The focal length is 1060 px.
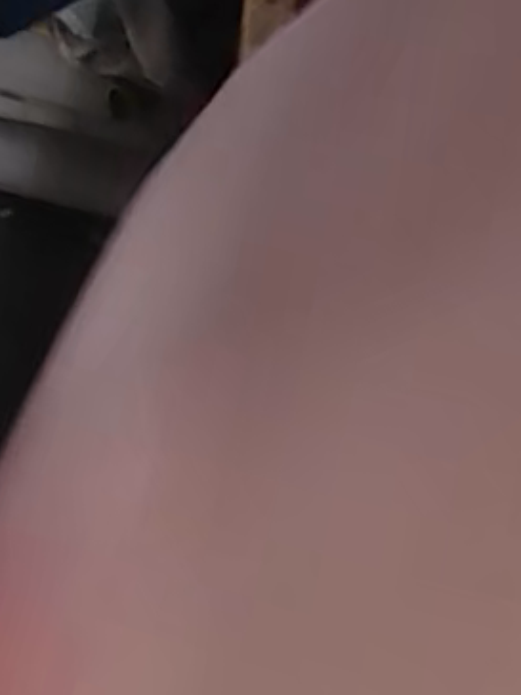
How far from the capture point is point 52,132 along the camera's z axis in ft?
4.599

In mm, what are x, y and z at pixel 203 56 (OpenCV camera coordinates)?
(-70, -357, 1268)

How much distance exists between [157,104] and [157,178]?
79.2cm

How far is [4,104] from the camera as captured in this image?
1.389m

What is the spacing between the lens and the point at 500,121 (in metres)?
0.565

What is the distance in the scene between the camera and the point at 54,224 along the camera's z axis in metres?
1.571

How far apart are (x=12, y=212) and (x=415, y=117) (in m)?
1.097

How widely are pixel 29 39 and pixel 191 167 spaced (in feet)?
2.963

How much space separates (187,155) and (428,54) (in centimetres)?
14.2

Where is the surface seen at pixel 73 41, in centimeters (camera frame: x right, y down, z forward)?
(-24.8, -40.5, 136.4)

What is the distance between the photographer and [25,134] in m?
1.424

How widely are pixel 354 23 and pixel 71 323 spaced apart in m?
0.225

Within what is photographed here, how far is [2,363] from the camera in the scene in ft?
5.580

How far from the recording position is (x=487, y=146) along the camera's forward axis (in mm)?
573

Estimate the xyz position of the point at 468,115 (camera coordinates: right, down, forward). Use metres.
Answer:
(0.113, -0.126, 0.569)

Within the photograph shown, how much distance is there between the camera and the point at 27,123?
1406mm

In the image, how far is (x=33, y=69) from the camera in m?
1.379
